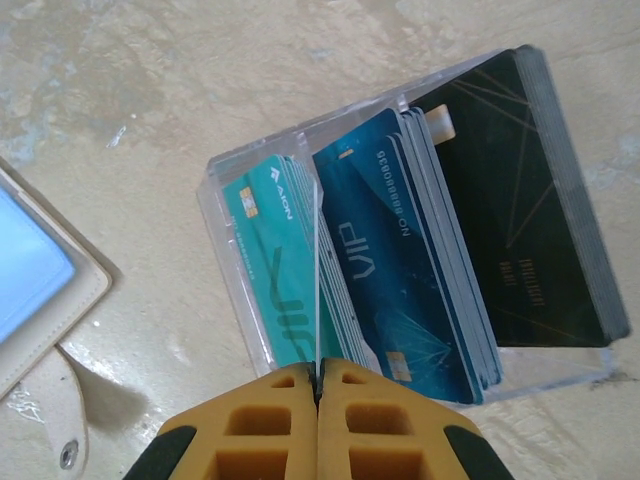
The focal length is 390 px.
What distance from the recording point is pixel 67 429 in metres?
0.175

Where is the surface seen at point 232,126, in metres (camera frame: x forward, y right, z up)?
(0.179, -0.039, 0.050)

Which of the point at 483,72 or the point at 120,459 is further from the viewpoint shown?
the point at 120,459

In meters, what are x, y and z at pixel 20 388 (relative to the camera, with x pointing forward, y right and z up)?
(0.179, -0.136, -0.069)

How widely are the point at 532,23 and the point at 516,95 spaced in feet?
0.334

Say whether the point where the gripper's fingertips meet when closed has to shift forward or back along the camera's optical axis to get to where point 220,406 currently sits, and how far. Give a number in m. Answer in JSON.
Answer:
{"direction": "back", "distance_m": 0.024}

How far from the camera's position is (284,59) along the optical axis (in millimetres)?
178

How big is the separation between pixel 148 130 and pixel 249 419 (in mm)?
149

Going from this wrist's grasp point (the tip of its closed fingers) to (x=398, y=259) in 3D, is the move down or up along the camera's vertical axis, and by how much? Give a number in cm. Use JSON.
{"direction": "up", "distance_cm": 2.7}

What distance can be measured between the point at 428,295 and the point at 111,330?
0.144m

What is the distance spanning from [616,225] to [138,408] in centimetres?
23.6

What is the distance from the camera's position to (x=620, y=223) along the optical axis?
0.589ft

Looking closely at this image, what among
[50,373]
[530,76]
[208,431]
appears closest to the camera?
[208,431]

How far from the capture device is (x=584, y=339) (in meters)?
0.109

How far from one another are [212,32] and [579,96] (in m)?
0.170

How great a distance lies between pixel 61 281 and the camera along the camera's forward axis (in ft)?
0.582

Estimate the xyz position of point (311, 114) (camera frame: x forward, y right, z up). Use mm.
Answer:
(179, -3, 56)

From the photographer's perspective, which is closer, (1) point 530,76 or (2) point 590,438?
(1) point 530,76

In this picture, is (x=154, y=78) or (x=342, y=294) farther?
(x=154, y=78)

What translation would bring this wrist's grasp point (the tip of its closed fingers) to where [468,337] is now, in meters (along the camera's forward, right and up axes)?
(0.022, 0.044, 0.004)

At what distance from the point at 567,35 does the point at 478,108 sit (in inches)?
4.22

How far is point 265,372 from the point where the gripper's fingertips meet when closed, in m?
0.093

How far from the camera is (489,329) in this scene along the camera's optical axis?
0.115m

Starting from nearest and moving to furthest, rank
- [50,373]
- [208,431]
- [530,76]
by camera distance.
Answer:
[208,431], [530,76], [50,373]

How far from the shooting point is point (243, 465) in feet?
0.197

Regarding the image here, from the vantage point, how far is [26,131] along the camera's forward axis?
17.8 cm

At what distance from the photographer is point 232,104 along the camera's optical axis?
0.585 ft
